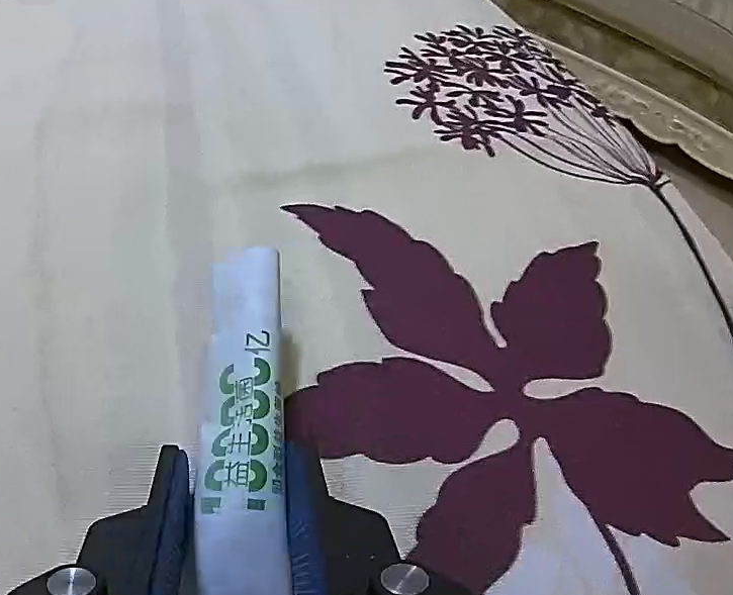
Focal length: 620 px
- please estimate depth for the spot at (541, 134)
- Roughly 22.9 cm from the viewpoint.
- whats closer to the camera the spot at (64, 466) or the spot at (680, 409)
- It looks like the spot at (64, 466) is nearer.
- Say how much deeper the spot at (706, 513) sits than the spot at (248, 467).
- Roughly 2.5 cm.
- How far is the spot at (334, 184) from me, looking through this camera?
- Roughly 19.2 cm.
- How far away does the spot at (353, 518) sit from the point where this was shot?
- It's roughly 9.7 cm from the lens.
